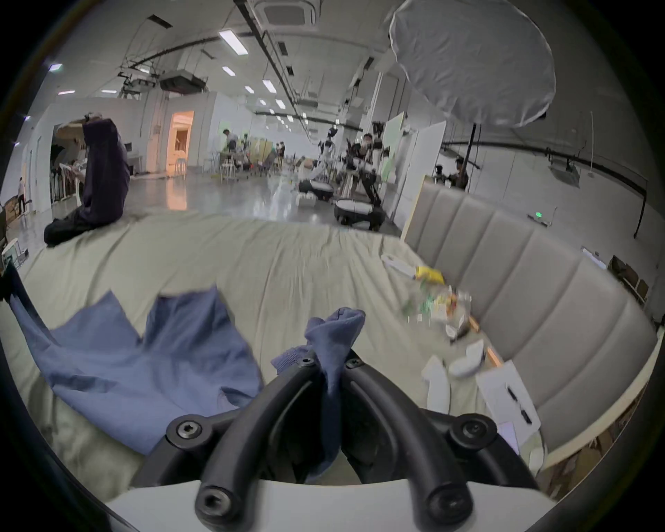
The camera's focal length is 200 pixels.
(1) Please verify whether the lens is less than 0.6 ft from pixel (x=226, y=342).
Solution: nope
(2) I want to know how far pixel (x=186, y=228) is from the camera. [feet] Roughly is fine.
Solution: roughly 2 ft
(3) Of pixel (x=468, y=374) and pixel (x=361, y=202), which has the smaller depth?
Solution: pixel (x=468, y=374)
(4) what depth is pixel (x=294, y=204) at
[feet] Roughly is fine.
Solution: roughly 11 ft
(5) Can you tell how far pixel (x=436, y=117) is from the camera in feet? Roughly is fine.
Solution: roughly 16 ft
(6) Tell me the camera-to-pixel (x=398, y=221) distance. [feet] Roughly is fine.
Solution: roughly 10 ft
